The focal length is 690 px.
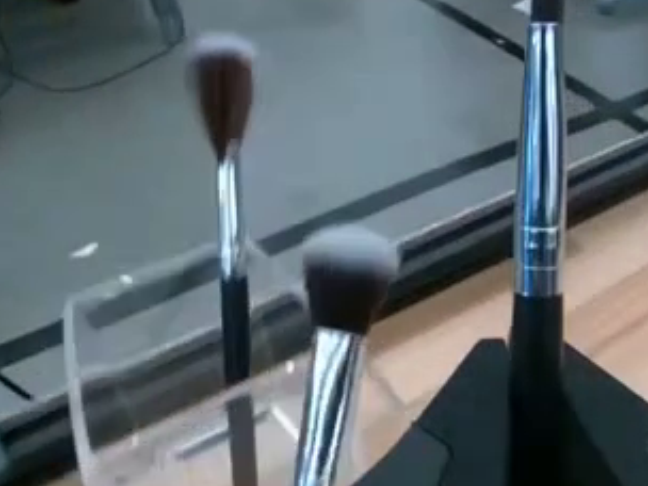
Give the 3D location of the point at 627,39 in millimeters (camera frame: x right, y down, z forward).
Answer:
(1056, -718, 2274)

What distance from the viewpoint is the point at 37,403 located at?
262 mm

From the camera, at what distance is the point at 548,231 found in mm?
84

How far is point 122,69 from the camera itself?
2397 millimetres

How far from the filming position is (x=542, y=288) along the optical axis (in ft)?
0.28

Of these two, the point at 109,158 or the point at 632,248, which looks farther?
the point at 109,158

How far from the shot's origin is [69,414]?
25.9 cm

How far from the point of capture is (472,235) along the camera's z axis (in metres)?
0.31

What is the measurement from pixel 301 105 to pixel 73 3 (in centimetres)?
119.4

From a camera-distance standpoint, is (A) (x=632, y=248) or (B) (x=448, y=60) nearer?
(A) (x=632, y=248)

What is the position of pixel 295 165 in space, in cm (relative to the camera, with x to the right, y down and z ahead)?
(-6.9, -20.8, 190.4)

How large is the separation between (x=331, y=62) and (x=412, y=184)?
0.73 m

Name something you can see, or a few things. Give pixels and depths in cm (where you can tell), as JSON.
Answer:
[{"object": "clear container", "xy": [169, 389]}, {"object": "dark-handled brush", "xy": [536, 120], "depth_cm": 8.8}]

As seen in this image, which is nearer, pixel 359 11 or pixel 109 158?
pixel 109 158

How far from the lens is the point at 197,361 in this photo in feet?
0.88

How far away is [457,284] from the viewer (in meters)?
0.30

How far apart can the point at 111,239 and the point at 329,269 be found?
1.64 meters

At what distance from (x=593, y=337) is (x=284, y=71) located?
213.6cm
